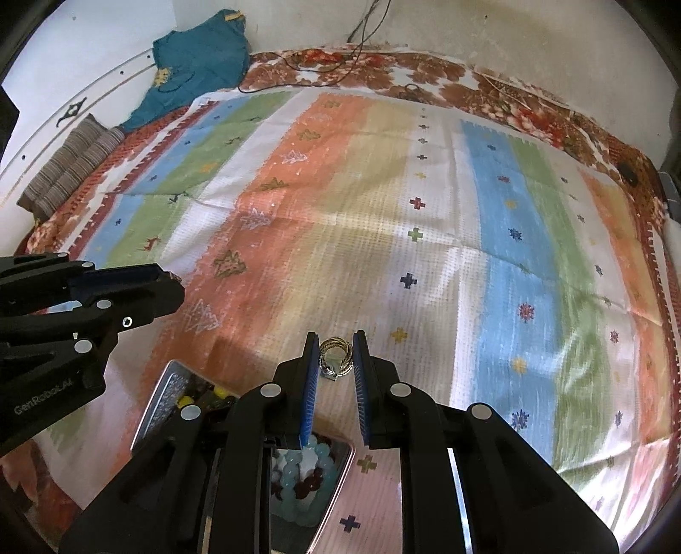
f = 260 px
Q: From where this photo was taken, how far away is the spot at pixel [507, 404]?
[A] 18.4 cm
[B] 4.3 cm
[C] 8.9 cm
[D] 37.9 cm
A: [A] 18.4 cm
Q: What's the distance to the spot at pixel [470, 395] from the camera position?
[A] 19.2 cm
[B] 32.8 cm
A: [A] 19.2 cm
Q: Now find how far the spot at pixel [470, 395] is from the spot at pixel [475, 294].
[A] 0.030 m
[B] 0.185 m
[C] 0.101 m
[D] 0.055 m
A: [C] 0.101 m
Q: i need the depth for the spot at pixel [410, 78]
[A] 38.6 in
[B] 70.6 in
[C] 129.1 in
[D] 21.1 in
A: [D] 21.1 in
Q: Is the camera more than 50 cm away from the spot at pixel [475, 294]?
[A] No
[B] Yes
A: [A] No
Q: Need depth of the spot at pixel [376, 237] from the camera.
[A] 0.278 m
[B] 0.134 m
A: [A] 0.278 m
